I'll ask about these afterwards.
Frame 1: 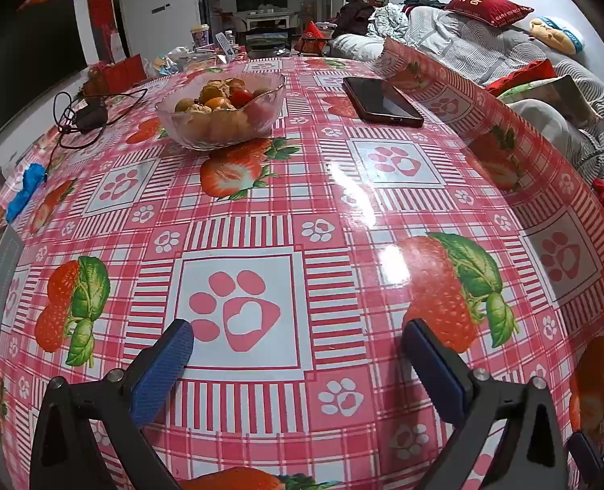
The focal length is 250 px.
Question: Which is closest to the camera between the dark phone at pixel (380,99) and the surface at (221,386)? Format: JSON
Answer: {"result": "surface at (221,386)"}

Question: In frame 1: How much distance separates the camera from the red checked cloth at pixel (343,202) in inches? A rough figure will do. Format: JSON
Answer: {"result_in": 6}

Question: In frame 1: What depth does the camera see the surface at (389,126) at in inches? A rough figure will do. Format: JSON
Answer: {"result_in": 9}

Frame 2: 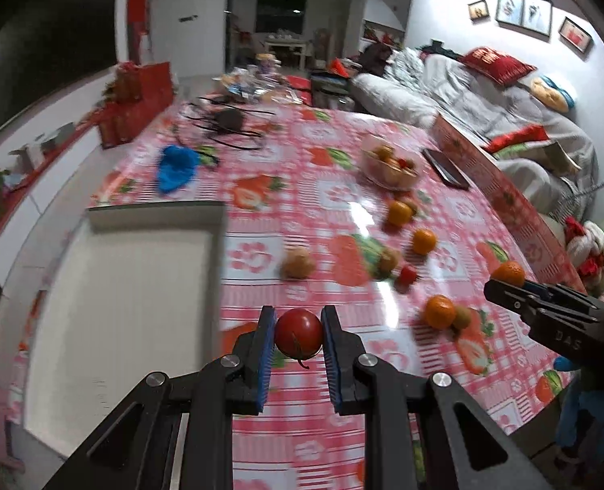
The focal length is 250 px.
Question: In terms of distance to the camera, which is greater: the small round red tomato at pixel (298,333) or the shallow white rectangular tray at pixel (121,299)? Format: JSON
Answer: {"result": "shallow white rectangular tray"}

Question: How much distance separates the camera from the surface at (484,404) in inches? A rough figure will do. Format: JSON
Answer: {"result_in": 6}

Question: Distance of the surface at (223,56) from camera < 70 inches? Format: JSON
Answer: {"result": false}

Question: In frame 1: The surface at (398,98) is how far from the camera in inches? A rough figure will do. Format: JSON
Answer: {"result_in": 11}

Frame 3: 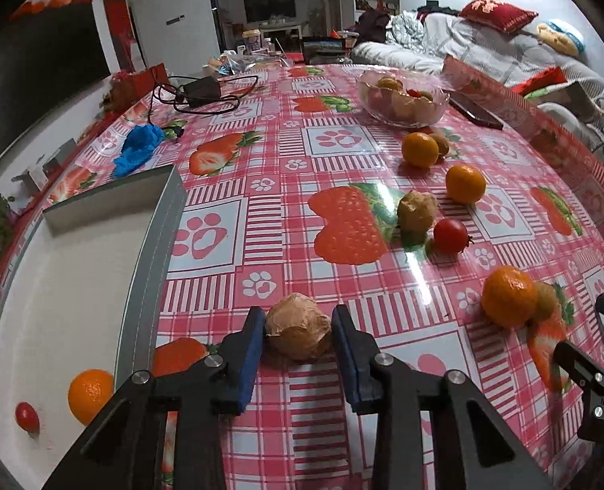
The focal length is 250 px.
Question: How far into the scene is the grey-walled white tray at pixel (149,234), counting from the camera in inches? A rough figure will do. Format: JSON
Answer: {"result_in": 5}

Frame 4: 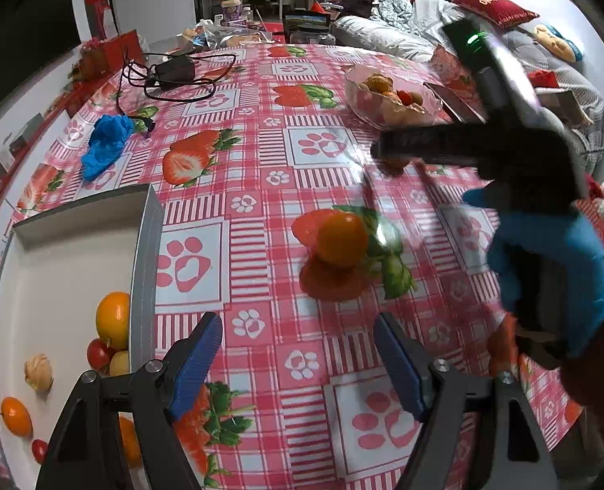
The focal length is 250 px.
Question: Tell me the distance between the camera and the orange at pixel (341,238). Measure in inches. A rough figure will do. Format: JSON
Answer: {"result_in": 6}

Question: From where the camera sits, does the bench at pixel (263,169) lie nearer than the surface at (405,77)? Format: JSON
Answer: {"result": true}

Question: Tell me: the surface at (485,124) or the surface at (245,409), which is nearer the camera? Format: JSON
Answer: {"result": "surface at (485,124)"}

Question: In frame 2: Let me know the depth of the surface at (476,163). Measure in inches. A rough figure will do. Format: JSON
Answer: {"result_in": 19}

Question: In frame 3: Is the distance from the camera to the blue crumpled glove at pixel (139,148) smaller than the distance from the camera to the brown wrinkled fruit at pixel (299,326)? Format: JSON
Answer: {"result": false}

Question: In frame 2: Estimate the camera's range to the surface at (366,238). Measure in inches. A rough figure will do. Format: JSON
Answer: {"result_in": 12}

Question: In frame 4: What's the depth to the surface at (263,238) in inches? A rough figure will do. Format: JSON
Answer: {"result_in": 7}

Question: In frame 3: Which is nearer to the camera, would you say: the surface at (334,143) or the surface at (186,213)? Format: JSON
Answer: {"result": "surface at (186,213)"}

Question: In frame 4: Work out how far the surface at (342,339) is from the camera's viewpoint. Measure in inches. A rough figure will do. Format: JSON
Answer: {"result_in": 6}

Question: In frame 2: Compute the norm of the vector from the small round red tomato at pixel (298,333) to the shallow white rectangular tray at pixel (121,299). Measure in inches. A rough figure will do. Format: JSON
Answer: {"result_in": 8}

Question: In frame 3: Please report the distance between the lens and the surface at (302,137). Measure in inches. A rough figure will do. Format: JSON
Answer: {"result_in": 10}

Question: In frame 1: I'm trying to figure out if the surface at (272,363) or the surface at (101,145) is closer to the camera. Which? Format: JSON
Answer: {"result": "surface at (272,363)"}

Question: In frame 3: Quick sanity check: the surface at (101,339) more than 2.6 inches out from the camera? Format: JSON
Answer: {"result": true}

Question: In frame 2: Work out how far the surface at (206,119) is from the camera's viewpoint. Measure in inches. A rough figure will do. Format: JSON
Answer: {"result_in": 18}

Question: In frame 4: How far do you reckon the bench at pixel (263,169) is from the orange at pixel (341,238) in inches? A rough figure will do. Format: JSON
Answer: {"result_in": 4}

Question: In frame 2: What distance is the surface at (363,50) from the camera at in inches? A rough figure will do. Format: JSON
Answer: {"result_in": 82}

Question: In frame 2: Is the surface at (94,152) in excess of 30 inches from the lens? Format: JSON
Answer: {"result": true}

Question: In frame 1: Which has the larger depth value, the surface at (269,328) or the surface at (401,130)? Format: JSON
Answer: {"result": "surface at (401,130)"}

